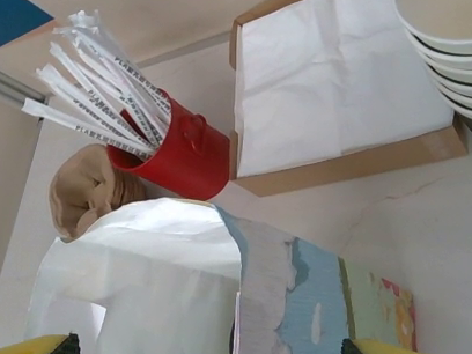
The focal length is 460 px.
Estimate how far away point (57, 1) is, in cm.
63.3
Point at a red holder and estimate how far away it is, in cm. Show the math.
Position in the image: (189, 166)
Opposite edges: (156, 183), (195, 115)
Size in the image = sqrt((195 - 156)^2 + (183 - 115)^2) = 78 px
True size: about 8.4 cm
Distance from the camera = focal length * true size / size in the image = 460 * 8.4 / 78 = 49.5 cm
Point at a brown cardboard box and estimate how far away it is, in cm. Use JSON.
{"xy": [443, 144], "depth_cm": 36.4}
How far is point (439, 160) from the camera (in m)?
0.39
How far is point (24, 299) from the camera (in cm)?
72.2
